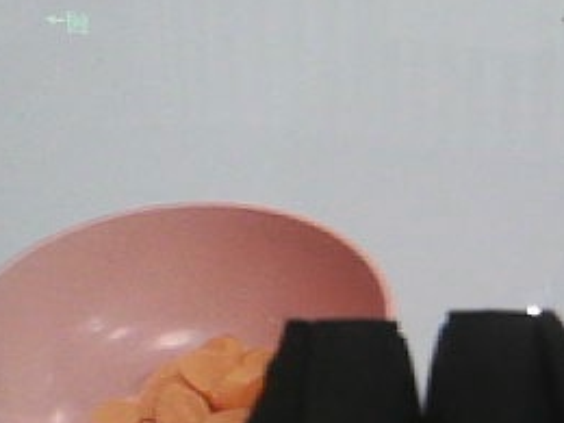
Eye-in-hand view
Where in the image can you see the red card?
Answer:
not in frame
Measure pixel (109,341) to pixel (254,107), straight line. In millimetres, please.
Answer:
about 248 millimetres
Please report the distance between the lens and the bowl located at (79,302). In millimetres, please.
Answer:
about 399 millimetres
What's nearer the camera in this picture, pixel (92,57) or pixel (398,129)?
Answer:
pixel (398,129)
